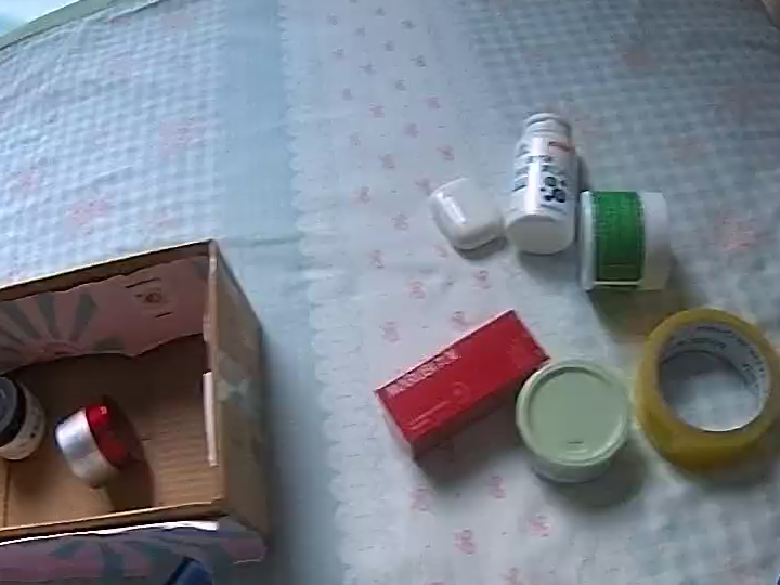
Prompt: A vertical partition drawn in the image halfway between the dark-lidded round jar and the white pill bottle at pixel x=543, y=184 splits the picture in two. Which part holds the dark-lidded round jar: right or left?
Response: left

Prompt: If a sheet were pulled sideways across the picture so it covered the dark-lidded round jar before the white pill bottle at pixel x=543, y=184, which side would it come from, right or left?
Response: left

